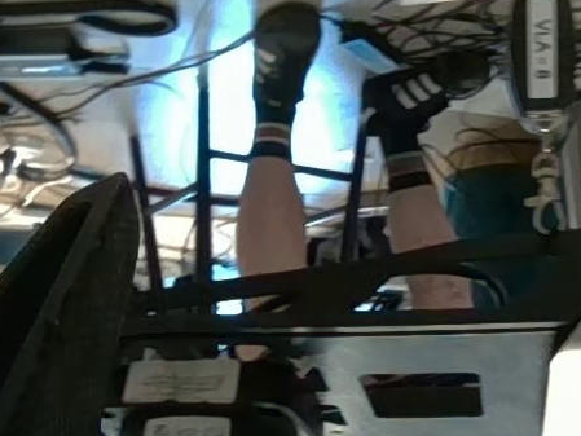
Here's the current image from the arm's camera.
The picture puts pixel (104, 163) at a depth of 6.8 ft.
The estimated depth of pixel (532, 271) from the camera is 1.1 ft.
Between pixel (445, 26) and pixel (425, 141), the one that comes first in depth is pixel (445, 26).
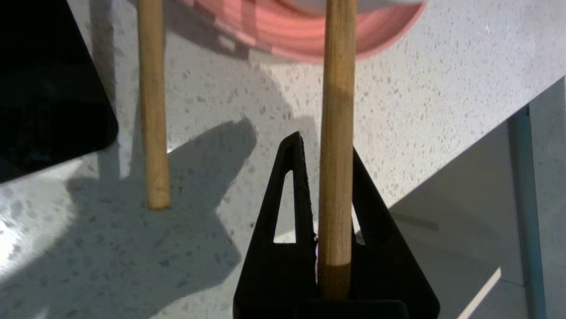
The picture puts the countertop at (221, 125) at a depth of 0.5 ft.
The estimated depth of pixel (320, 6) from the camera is 0.4 ft.
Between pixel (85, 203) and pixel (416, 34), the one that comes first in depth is pixel (85, 203).
